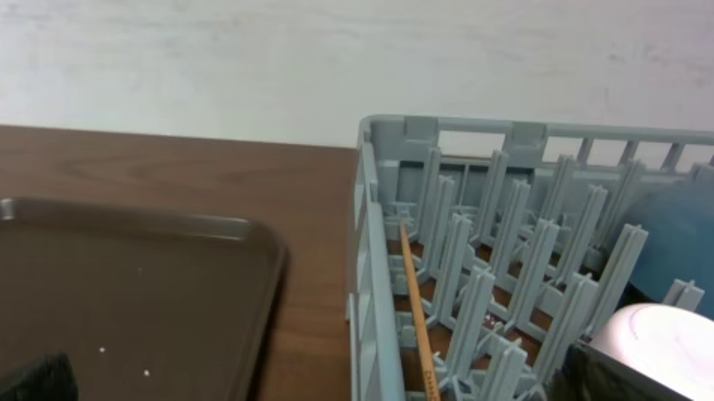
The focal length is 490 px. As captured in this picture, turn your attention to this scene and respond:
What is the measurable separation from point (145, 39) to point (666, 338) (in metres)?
0.573

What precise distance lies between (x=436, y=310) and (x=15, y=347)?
281mm

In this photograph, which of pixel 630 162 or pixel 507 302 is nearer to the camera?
pixel 507 302

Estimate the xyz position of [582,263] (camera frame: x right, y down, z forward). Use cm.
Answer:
(18.2, 5.2, 41.6)

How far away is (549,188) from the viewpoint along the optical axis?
455 mm

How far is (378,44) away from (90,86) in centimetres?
36.1

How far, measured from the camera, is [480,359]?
1.028 feet

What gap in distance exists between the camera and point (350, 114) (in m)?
0.602

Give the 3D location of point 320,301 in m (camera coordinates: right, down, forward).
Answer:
(-0.028, 0.076, 0.366)

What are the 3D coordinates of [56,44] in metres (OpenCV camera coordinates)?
(-0.367, -0.192, 0.563)

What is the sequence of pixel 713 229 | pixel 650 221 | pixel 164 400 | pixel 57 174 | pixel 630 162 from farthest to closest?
pixel 57 174 > pixel 630 162 > pixel 650 221 > pixel 713 229 > pixel 164 400

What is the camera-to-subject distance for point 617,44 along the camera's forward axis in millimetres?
565

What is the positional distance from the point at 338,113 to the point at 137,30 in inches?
10.19

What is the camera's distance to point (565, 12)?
21.68 inches

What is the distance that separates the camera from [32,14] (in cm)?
54.7

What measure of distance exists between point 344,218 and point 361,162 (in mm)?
119

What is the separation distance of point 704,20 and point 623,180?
0.264 meters

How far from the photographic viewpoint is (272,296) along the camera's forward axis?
35.6cm

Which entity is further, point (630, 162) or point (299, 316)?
point (630, 162)

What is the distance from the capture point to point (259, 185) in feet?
1.699

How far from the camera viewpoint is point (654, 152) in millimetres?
474

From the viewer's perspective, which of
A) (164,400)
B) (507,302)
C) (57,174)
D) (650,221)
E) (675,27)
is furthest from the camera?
(675,27)
